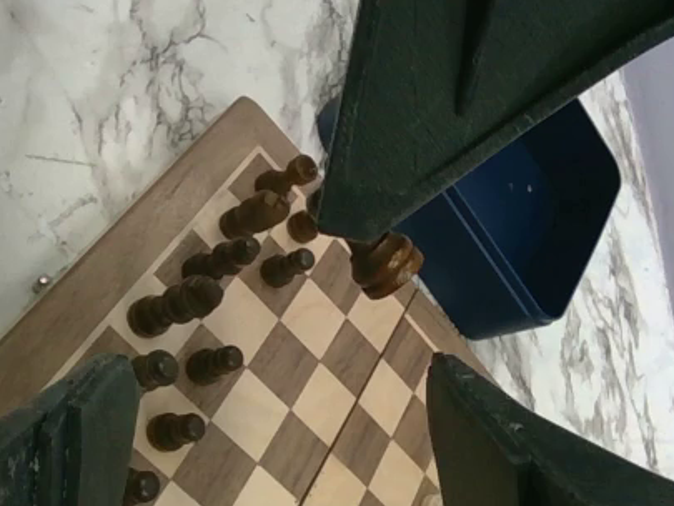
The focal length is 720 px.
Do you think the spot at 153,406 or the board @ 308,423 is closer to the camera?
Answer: spot at 153,406
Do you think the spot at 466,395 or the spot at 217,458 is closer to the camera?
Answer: spot at 466,395
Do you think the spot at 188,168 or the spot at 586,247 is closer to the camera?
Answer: spot at 188,168
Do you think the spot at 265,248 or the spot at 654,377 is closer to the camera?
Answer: spot at 265,248
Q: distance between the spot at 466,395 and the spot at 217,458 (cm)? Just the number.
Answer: 20.9
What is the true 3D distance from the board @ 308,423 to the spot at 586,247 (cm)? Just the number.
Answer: 25.5
